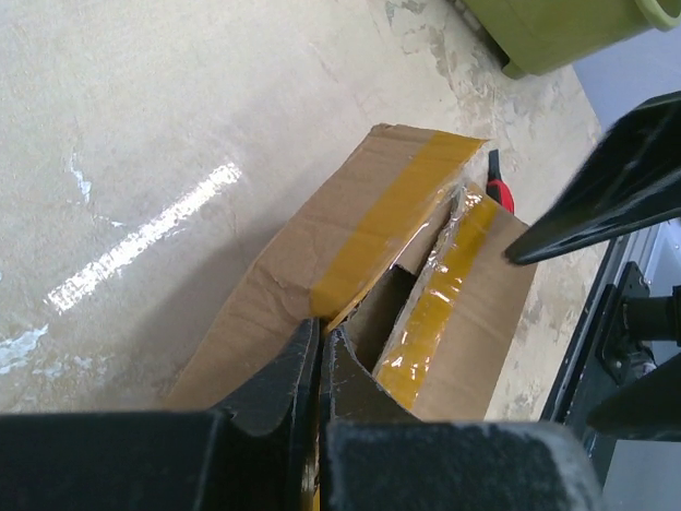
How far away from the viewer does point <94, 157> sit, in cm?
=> The camera is 26.2 centimetres from point <94, 157>.
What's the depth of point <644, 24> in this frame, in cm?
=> Estimated at 41.9 centimetres.
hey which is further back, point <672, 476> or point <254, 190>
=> I'd go with point <672, 476>.
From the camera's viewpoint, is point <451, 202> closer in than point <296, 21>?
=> yep
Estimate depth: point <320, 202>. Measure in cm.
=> Depth: 17.6 centimetres.
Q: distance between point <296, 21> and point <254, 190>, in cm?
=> Straight line: 16.1 centimetres.
